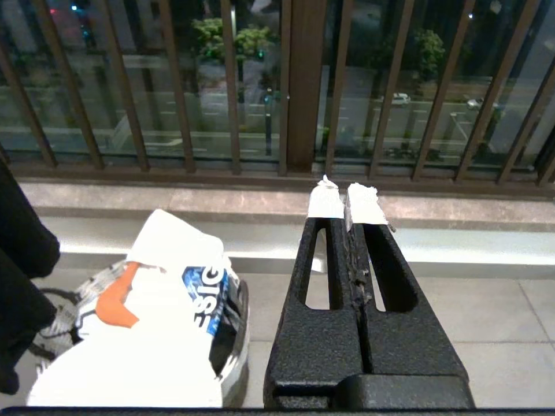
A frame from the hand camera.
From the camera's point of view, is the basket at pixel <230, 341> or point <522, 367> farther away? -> point <522, 367>
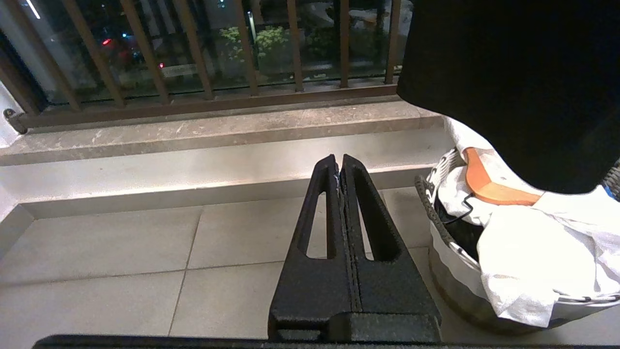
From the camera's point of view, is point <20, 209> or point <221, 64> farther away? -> point <20, 209>
